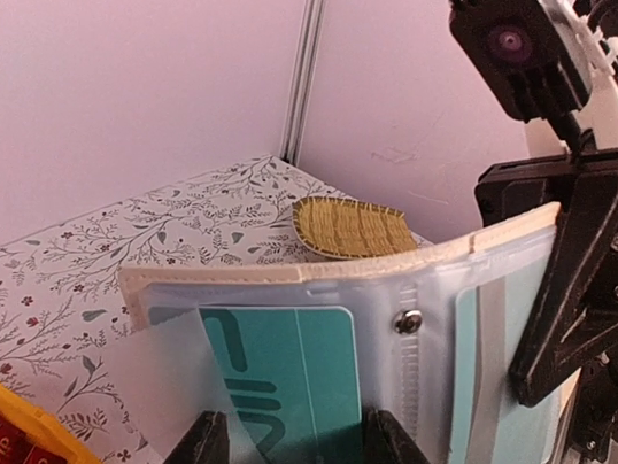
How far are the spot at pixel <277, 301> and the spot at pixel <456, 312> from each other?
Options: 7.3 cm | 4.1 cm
4.1 cm
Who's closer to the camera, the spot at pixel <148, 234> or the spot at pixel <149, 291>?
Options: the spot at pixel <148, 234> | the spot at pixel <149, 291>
the spot at pixel <149, 291>
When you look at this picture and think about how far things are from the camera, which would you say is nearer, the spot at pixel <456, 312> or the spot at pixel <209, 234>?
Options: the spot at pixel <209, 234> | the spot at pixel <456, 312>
the spot at pixel <456, 312>
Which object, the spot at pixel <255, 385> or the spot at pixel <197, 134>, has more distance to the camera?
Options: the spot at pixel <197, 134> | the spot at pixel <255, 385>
the spot at pixel <197, 134>
